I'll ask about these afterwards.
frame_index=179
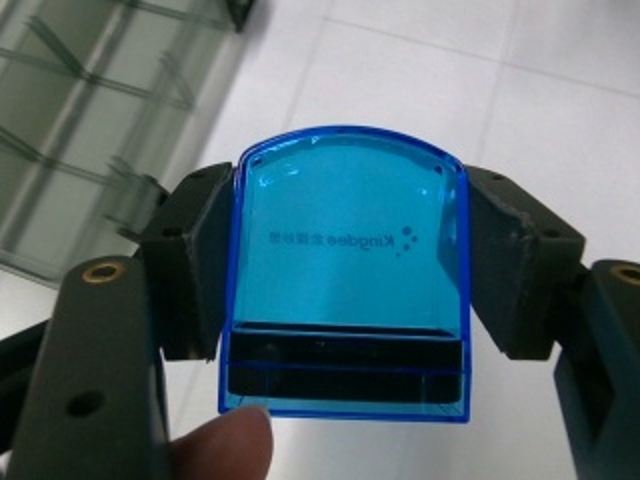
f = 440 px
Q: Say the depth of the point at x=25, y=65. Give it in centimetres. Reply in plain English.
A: It's roughly 21.9 centimeters from the lens.
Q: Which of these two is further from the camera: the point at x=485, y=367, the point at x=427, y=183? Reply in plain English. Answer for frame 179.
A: The point at x=485, y=367.
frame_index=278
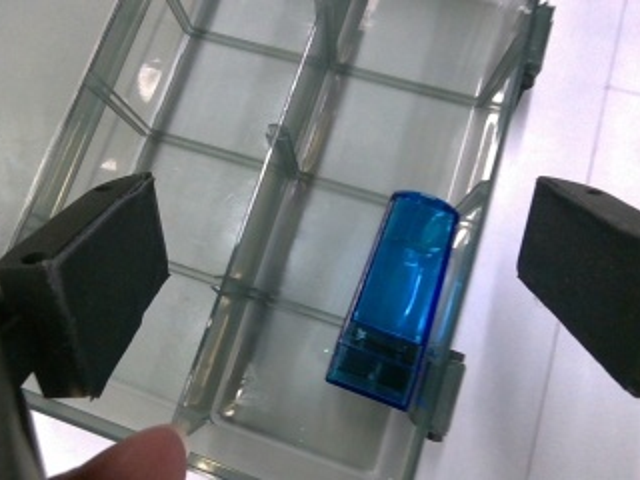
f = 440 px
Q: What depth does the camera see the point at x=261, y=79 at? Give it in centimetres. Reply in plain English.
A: Roughly 17.7 centimeters.
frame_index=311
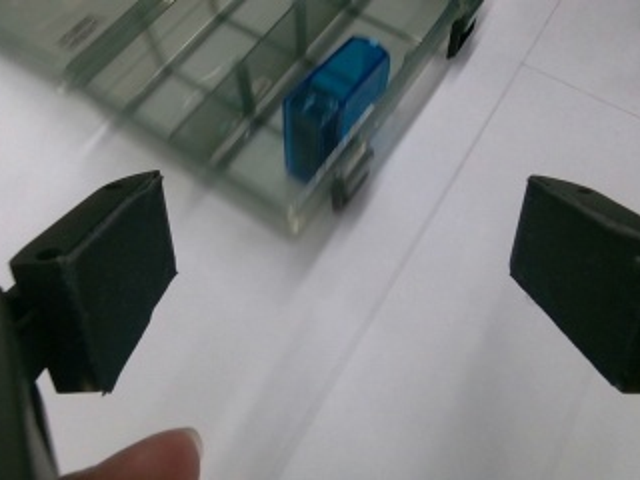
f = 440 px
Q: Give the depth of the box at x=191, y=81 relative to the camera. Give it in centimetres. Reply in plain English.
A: About 24.2 centimeters.
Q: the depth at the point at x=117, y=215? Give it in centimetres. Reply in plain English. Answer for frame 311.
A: The point at x=117, y=215 sits about 7.9 centimeters away.
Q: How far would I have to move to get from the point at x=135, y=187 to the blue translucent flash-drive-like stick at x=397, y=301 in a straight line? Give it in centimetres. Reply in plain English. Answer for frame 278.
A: 6.6 centimeters or so.
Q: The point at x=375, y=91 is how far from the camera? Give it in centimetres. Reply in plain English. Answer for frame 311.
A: 19.4 centimeters, roughly.
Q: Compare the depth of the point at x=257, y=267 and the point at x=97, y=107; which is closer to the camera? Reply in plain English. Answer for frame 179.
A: The point at x=257, y=267 is closer to the camera.
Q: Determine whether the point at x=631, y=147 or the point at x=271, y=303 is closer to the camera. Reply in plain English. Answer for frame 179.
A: The point at x=271, y=303, by the look of it.
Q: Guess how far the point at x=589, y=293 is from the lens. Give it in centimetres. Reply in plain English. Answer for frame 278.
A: Roughly 8.1 centimeters.
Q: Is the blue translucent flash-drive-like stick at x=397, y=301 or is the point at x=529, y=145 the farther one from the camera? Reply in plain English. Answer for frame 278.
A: The point at x=529, y=145 sits farther back.
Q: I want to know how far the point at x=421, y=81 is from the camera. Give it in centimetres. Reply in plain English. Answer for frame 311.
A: 24.7 centimeters from the camera.
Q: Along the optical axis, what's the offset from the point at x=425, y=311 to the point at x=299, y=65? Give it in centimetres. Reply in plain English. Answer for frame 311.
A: Just about 4.9 centimeters.
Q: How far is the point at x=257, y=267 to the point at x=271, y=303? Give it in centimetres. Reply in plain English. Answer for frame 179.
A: 0.8 centimeters
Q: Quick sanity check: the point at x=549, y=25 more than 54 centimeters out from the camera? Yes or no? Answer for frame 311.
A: No
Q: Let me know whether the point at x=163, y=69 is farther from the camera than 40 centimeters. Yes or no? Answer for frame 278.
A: No
